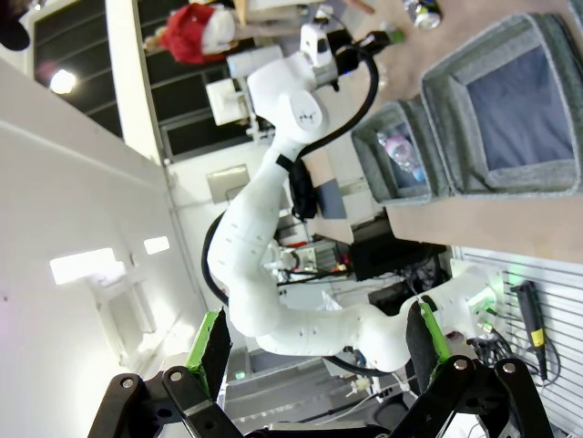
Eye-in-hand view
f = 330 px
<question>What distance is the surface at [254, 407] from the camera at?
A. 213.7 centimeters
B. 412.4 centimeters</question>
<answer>B</answer>
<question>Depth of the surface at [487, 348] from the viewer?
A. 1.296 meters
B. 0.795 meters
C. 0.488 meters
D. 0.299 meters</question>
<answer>B</answer>
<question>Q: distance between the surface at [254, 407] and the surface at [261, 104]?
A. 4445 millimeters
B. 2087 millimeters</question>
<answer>A</answer>
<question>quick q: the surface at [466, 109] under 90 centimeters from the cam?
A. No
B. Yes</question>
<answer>B</answer>
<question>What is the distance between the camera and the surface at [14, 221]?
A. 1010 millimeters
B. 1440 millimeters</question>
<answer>B</answer>
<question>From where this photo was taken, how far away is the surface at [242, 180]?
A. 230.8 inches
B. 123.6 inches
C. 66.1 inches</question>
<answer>A</answer>
